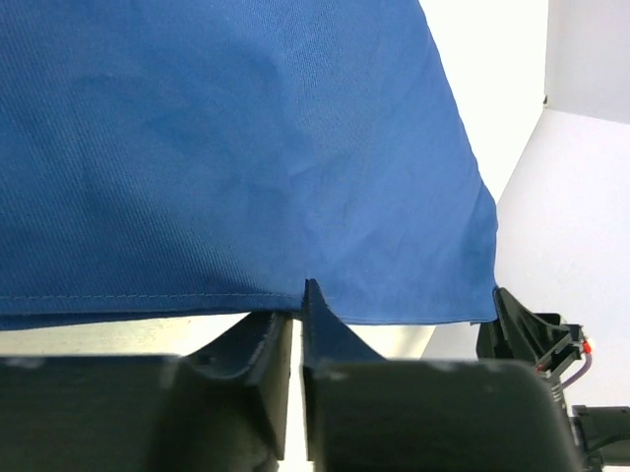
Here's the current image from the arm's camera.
**Question:** Which is closer to the camera if you compare point (398, 219) and point (277, 21)?
**Answer:** point (277, 21)

**Question:** Estimate depth: point (557, 42). [inches] Just the number.
**Answer:** 22

**Question:** Along the viewing direction, how far away is point (139, 166)? [inches] Just the number.
**Answer:** 5

